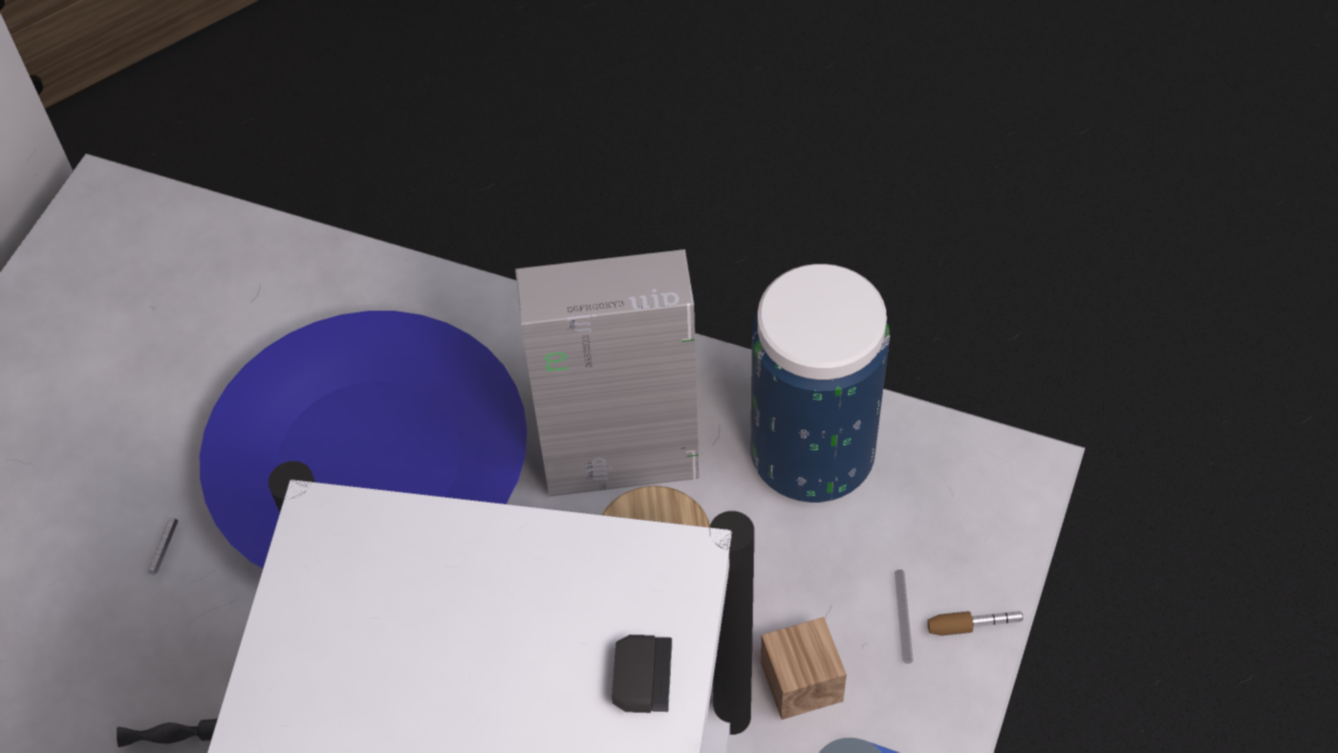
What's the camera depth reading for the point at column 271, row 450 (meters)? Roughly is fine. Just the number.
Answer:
1.14
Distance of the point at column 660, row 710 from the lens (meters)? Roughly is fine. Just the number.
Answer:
0.80
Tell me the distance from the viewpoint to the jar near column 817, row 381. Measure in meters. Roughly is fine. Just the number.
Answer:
1.00
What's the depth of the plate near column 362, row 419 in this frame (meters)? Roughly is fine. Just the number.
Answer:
1.15
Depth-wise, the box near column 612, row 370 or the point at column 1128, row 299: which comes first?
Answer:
box near column 612, row 370
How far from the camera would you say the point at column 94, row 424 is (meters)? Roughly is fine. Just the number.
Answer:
1.16
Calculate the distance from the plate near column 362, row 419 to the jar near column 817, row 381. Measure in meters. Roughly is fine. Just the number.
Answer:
0.31
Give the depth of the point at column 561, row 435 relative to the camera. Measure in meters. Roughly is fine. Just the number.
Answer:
1.06
